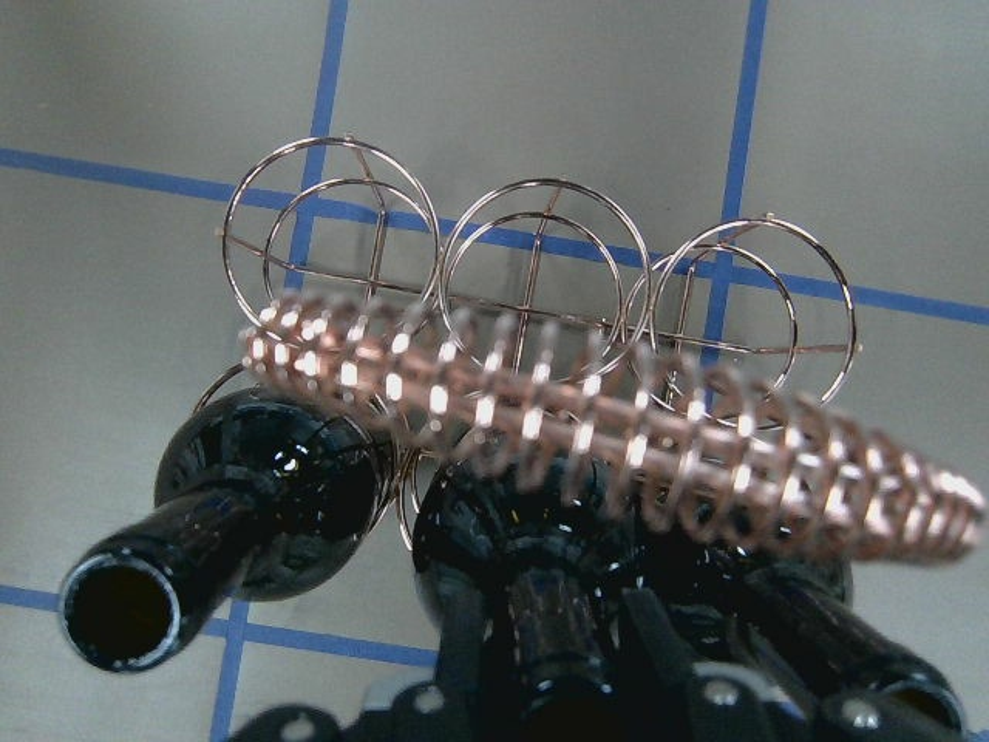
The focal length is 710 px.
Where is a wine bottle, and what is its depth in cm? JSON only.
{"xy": [269, 486], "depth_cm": 20.2}
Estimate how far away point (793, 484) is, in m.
0.088
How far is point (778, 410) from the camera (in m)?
0.117
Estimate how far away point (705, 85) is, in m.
0.404
